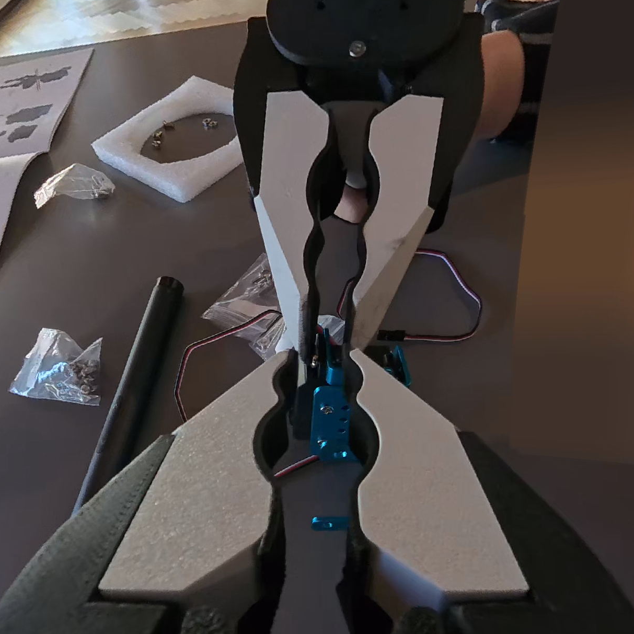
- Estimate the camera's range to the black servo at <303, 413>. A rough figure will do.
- 0.16 m.
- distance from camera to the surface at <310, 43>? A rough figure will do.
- 0.18 m.
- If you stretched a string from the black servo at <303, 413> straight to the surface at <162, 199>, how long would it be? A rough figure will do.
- 0.24 m.
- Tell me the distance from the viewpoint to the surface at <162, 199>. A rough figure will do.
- 0.34 m.
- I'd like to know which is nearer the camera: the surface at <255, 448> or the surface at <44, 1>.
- The surface at <255, 448>.
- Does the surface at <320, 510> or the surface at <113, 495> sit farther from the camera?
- The surface at <320, 510>.
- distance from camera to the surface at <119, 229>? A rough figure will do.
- 0.32 m.
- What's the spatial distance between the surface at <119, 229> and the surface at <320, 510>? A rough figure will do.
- 0.25 m.
